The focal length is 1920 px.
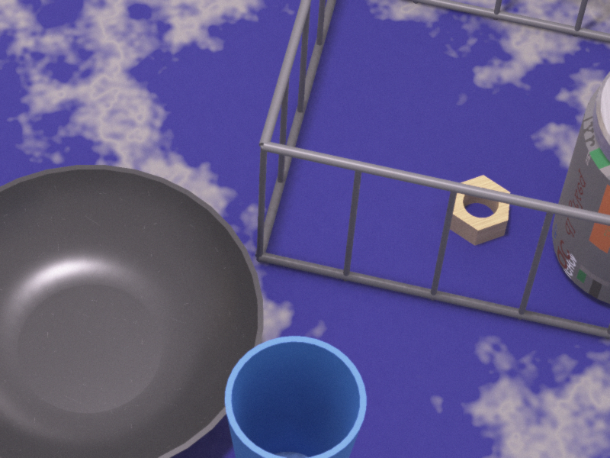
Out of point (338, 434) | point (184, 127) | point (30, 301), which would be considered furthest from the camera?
point (184, 127)

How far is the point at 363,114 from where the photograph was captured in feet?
3.710

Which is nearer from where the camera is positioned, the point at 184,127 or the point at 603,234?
the point at 603,234

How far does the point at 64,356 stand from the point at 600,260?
11.56 inches

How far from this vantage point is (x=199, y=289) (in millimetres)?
1051

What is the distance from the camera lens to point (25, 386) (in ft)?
3.371

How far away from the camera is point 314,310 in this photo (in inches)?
41.84

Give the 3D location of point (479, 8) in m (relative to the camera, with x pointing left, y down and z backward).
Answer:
(-0.106, -0.133, -1.166)

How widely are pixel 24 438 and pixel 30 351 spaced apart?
5.6 centimetres

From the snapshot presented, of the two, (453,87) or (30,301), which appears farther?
(453,87)

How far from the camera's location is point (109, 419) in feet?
3.345

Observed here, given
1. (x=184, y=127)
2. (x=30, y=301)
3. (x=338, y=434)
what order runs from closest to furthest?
1. (x=338, y=434)
2. (x=30, y=301)
3. (x=184, y=127)

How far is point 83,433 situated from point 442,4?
1.153 ft

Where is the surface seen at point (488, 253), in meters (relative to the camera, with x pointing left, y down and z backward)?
(-0.104, 0.014, -1.086)

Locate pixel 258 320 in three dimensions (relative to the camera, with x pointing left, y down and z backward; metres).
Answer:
(0.024, 0.048, -1.011)

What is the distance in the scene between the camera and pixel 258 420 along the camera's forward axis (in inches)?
38.38

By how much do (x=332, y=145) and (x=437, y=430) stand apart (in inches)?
7.44

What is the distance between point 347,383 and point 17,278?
223mm

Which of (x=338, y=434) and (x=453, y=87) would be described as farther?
(x=453, y=87)

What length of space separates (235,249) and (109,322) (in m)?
0.081

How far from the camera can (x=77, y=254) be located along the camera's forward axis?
3.498ft

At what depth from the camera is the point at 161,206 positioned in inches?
41.68

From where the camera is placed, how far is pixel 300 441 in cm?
100.4
